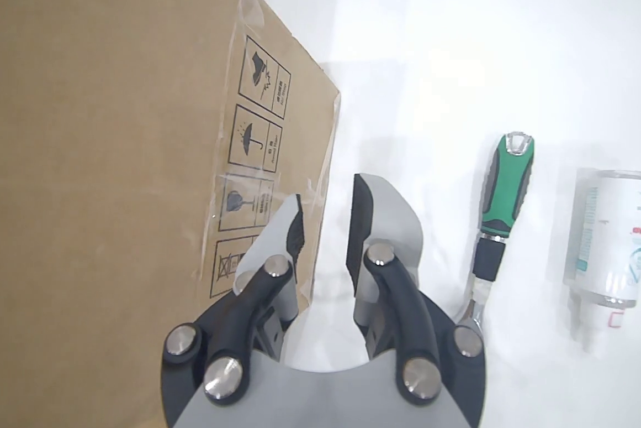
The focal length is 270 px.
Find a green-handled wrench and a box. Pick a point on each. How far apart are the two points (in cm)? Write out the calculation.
Green-handled wrench: at (509, 176), depth ≈ 21.0 cm
Box: at (158, 111), depth ≈ 11.0 cm
Gap in the image plane ≈ 21.5 cm
Depth gap = 21.0 - 11.0 = 10.0 cm
Distance = √(gap in the image plane² + depth gap²) = √(21.5² + 10.0²) = 23.7 cm
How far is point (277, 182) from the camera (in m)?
0.203
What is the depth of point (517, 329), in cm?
22.3
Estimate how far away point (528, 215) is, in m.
0.224
